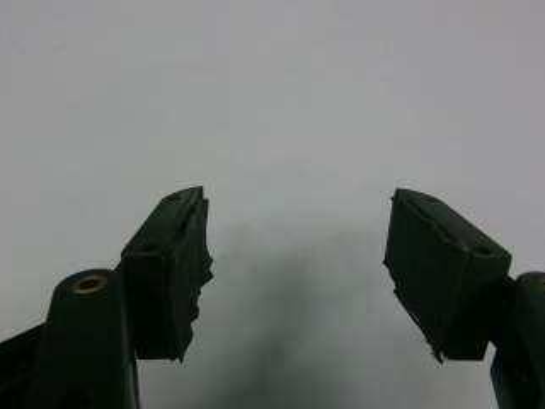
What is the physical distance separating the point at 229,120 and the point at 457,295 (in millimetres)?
151

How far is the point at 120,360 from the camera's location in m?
0.051

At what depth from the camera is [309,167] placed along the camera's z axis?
7.03 inches

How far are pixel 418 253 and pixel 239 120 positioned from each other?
133 mm

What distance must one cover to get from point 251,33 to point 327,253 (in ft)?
0.537

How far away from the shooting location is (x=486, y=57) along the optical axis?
0.726ft

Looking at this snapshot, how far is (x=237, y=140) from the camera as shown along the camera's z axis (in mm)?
190

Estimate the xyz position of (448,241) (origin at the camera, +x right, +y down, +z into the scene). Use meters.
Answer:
(0.037, 0.008, 0.079)

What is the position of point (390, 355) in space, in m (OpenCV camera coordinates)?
(0.042, 0.053, 0.130)

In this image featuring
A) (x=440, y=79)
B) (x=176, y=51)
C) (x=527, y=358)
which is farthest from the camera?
(x=176, y=51)

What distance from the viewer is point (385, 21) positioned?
0.245 m

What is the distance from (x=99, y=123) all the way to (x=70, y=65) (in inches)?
2.44

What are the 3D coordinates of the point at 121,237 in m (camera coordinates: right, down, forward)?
(-0.066, 0.015, 0.160)

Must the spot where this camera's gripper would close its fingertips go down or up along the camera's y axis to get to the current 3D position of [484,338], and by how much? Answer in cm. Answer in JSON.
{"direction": "down", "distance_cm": 2.0}

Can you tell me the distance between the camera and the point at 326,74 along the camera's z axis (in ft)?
0.712

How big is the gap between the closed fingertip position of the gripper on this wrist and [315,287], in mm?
41

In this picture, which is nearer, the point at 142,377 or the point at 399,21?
the point at 142,377

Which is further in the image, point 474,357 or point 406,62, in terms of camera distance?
point 406,62

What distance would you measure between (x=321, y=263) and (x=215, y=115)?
0.102 meters

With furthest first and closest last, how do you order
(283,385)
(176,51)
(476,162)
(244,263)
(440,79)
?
(176,51)
(440,79)
(476,162)
(244,263)
(283,385)

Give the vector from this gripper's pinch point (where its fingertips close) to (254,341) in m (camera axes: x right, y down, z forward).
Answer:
(-0.014, 0.042, 0.021)

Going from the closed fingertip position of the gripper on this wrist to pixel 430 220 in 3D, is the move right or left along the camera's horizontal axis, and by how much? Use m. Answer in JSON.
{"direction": "right", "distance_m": 0.030}

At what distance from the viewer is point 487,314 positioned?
7.6cm

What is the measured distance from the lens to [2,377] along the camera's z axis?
6.1 centimetres

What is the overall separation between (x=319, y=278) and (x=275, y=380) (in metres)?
0.041

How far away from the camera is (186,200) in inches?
3.69
